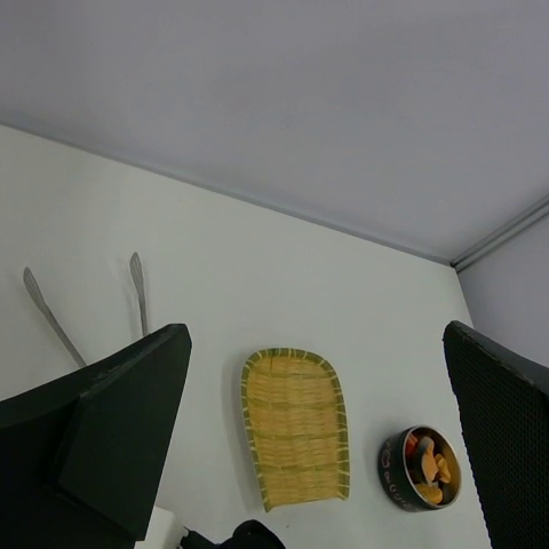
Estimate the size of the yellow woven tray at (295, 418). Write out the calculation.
True span ~ 20.5 cm
Edge pixels: (284, 349), (307, 499)
Apparent span = sqrt((307 - 284)**2 + (499 - 349)**2) = 152 px
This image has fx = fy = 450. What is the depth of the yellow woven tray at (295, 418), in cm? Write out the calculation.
Depth = focal length * true span / apparent span = 450 * 20.5 / 152 = 60.7 cm
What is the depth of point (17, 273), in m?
0.544
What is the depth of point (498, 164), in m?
0.857
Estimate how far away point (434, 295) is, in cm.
100.9
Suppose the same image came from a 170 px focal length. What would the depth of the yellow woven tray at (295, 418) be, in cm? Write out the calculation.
Depth = focal length * true span / apparent span = 170 * 20.5 / 152 = 22.9 cm
